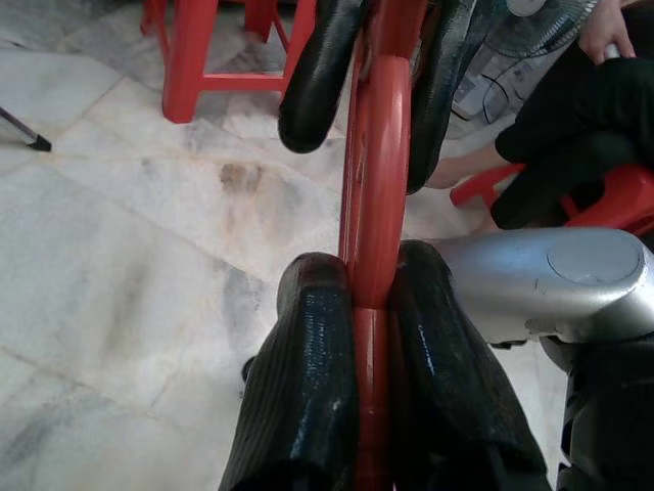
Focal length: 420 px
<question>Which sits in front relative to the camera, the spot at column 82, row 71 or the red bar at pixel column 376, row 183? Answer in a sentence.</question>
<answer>Checking the spot at column 82, row 71 against the red bar at pixel column 376, row 183, the one with less depth is the red bar at pixel column 376, row 183.</answer>
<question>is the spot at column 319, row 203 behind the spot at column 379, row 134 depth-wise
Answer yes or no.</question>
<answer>Yes</answer>
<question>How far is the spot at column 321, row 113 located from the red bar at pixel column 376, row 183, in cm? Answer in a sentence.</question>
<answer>The spot at column 321, row 113 and the red bar at pixel column 376, row 183 sit about 3.7 cm from each other.</answer>
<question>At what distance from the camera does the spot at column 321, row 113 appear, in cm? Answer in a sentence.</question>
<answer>The spot at column 321, row 113 lies at roughly 10.4 cm from the camera.</answer>
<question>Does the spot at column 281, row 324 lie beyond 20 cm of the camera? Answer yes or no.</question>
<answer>No</answer>
